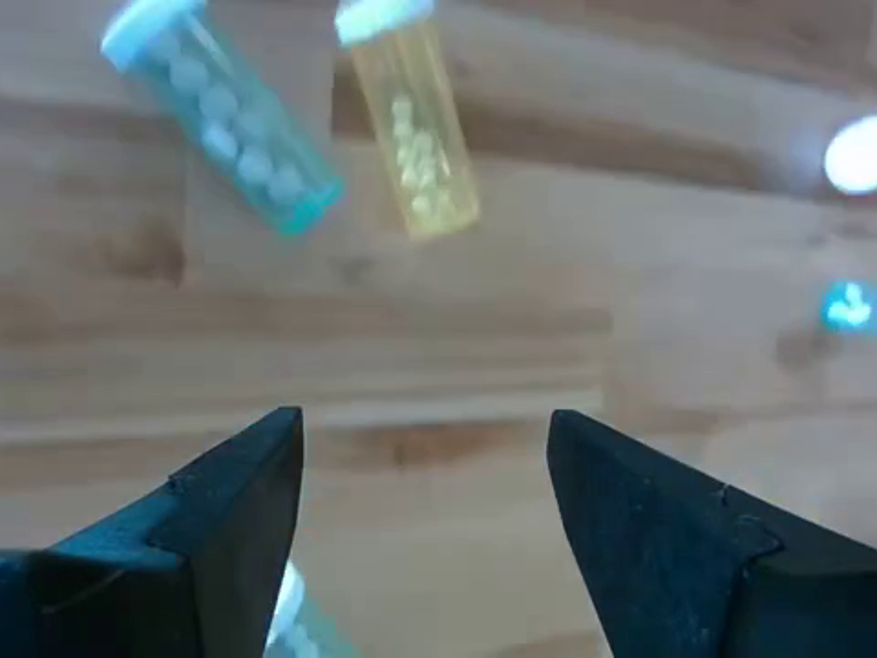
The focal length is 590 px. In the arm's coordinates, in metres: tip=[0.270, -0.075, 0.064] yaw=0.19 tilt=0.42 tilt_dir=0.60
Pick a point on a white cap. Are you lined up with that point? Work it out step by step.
White cap: pixel (868, 145)
Where the gripper would land: (321, 352)
Offset right in the picture: about 0.221 m
Offset up in the picture: about 0.069 m
Picture right, in the arm's axes = (cos(yaw), sin(yaw)) = (cos(0.19), sin(0.19)) = (0.982, 0.189)
Picture up, in the arm's axes = (-sin(yaw), cos(yaw)) = (-0.189, 0.982)
Move = offset right * picture right + offset up * picture up = 0.221 * (0.982, 0.189) + 0.069 * (-0.189, 0.982) = (0.204, 0.110) m
New position = tip + move = (0.270, -0.075) + (0.204, 0.110) = (0.474, 0.035) m
Distance to move = sqrt(0.204^2 + 0.110^2) = 0.232 m
Lined up (within 0.02 m)? 0.232 >= 0.02, so no
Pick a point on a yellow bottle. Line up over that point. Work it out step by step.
Yellow bottle: pixel (386, 28)
Where the gripper would land: (321, 352)
Offset right in the picture: about 0.019 m
Offset up in the picture: about 0.092 m
Picture right, in the arm's axes = (cos(yaw), sin(yaw)) = (cos(0.19), sin(0.19)) = (0.982, 0.189)
Picture up, in the arm's axes = (-sin(yaw), cos(yaw)) = (-0.189, 0.982)
Move = offset right * picture right + offset up * picture up = 0.019 * (0.982, 0.189) + 0.092 * (-0.189, 0.982) = (0.001, 0.094) m
New position = tip + move = (0.270, -0.075) + (0.001, 0.094) = (0.271, 0.019) m
Distance to move = sqrt(0.001^2 + 0.094^2) = 0.094 m
Lined up before moving (within 0.02 m)? 0.094 >= 0.02, so no
